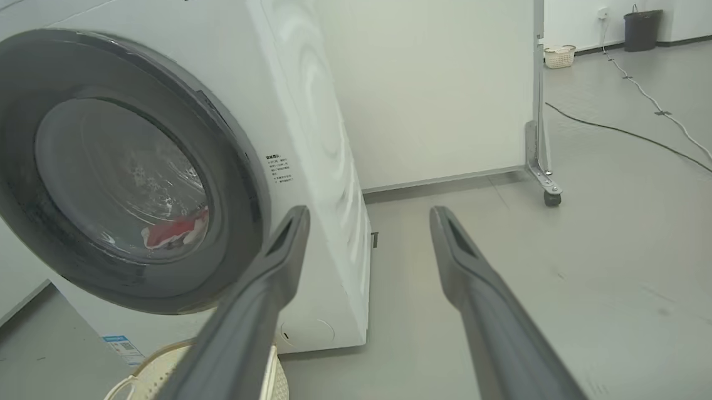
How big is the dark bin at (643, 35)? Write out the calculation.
Real size ≈ 27.9 cm
Edges: (643, 12), (643, 50)
Size in pixels = 50 - 12 = 38 px
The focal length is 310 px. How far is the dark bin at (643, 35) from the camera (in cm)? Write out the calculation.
Distance from the camera = focal length · real size / size in pixels = 310 · 27.9 / 38 = 227.6 cm
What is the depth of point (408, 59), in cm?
93.5
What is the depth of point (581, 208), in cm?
95.5
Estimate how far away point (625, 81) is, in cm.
188.0
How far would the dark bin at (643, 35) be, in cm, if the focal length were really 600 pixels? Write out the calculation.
Distance from the camera = focal length · real size / size in pixels = 600 · 27.9 / 38 = 440.5 cm
